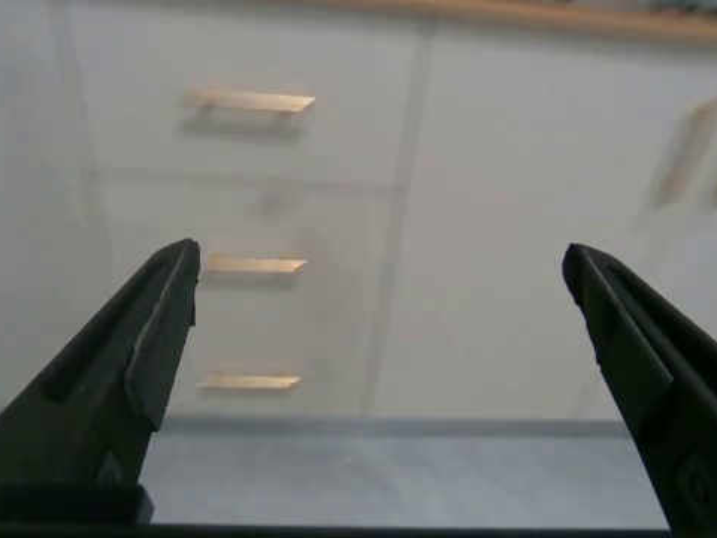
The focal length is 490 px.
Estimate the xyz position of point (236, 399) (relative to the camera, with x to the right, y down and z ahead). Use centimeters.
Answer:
(-22.4, 24.0, 89.1)

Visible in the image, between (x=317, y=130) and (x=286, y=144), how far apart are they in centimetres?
4.4

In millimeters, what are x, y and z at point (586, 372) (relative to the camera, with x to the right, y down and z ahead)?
(437, 200, 942)

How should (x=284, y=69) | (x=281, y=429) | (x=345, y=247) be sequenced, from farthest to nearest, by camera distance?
(x=281, y=429) → (x=345, y=247) → (x=284, y=69)

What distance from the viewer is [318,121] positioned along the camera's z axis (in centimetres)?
61.6

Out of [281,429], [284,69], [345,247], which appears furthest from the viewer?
[281,429]

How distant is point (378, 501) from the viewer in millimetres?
888

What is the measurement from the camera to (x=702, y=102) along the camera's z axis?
650mm

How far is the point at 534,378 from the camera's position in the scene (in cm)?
93.9

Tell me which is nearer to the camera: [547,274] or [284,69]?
[284,69]

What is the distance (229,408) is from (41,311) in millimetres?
355

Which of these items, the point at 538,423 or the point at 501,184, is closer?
the point at 501,184

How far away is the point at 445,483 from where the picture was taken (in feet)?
3.050

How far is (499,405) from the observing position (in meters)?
0.984

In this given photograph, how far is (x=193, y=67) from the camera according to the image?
1.849ft

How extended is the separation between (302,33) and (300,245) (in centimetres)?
28.7

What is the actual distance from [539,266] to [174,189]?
0.563 meters

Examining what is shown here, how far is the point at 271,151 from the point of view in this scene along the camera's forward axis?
632 millimetres

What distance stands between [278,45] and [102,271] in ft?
1.359

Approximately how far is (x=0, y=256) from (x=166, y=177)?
0.279m

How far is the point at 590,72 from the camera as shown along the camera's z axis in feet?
2.020

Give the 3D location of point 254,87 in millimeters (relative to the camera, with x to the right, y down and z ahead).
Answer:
(-125, -219, 584)
